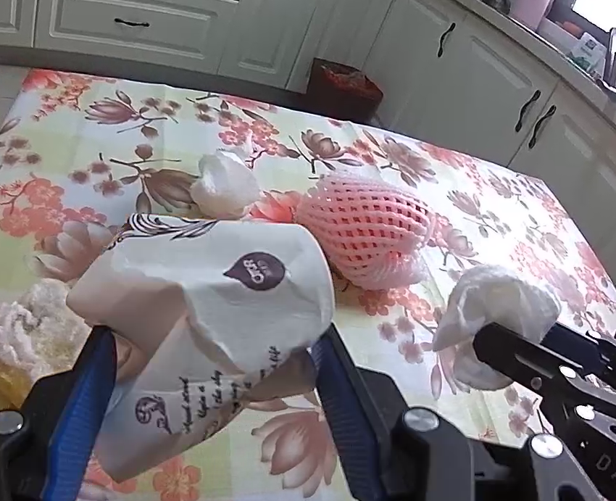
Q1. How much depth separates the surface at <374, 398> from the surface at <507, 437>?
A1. 8.2 in.

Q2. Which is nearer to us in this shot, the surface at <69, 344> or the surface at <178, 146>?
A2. The surface at <69, 344>.

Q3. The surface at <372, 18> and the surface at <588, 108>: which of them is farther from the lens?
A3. The surface at <372, 18>.

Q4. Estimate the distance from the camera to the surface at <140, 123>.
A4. 14.8 in.

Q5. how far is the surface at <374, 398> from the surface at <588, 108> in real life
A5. 41.9 in.

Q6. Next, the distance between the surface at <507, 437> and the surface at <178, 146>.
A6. 14.4 in.

